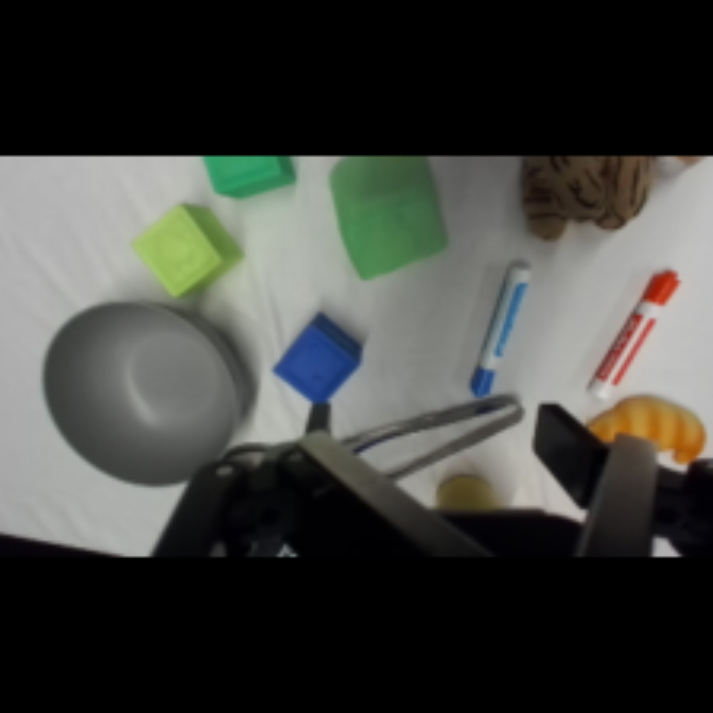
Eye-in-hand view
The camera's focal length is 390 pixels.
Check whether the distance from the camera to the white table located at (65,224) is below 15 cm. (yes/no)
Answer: No.
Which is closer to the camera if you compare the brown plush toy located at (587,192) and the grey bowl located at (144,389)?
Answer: the brown plush toy
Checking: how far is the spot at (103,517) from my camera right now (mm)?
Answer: It's about 437 mm away.
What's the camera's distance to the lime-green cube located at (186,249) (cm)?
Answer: It's about 30.9 cm away.
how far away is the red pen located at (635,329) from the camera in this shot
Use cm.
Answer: The camera is 33.2 cm from the red pen located at (635,329).
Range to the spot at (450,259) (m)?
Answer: Approximately 0.343 m.
